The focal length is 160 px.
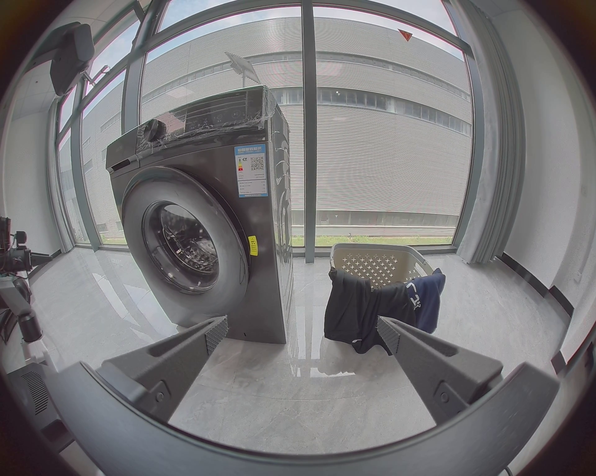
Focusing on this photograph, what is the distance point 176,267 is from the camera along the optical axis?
0.504m

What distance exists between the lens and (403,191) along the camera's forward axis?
1.082 meters

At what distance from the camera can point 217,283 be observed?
0.430 m

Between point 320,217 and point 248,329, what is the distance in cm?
88.5

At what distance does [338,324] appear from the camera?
46.6cm

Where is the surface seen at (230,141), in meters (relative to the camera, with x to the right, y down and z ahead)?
(-0.139, -0.199, 0.287)

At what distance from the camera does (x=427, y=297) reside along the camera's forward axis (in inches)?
16.18

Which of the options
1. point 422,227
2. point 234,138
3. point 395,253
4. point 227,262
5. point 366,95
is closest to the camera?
point 234,138

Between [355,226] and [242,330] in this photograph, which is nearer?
[242,330]

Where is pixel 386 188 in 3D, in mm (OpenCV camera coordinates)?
(654, -363, 1079)

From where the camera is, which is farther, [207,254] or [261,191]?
[207,254]

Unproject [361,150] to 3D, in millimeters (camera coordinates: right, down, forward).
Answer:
(430, -594, 976)

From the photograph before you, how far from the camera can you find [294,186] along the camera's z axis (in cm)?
105.2

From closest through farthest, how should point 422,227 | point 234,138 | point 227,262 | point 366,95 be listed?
point 234,138 → point 227,262 → point 366,95 → point 422,227

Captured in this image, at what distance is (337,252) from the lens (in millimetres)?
675

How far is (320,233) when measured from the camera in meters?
1.247

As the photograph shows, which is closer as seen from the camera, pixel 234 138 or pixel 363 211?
pixel 234 138

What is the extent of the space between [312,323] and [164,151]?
836 millimetres

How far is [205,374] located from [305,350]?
0.414 metres

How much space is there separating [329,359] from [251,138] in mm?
753

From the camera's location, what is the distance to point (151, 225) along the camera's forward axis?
1.324 ft

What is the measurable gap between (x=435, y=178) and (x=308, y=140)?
3.533 ft

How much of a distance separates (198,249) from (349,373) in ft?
2.341
